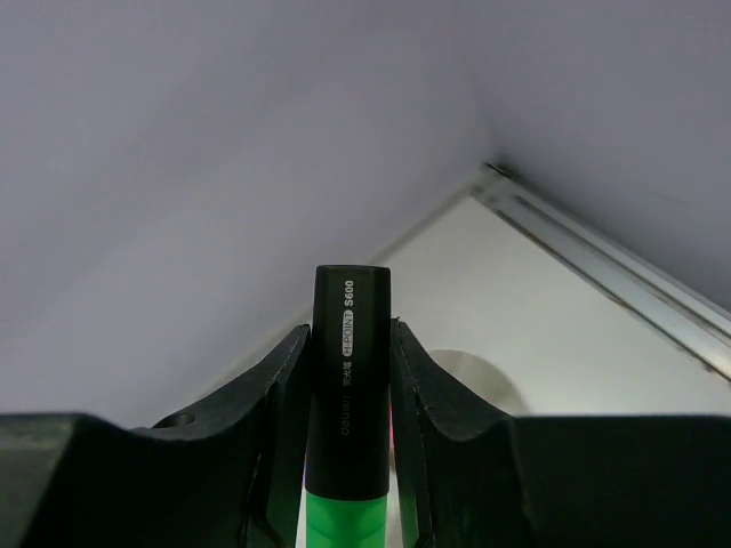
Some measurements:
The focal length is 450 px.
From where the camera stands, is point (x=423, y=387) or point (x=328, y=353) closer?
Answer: Point (x=423, y=387)
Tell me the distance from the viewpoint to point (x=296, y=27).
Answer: 16.4 inches
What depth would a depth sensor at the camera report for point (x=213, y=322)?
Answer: 22.0 inches
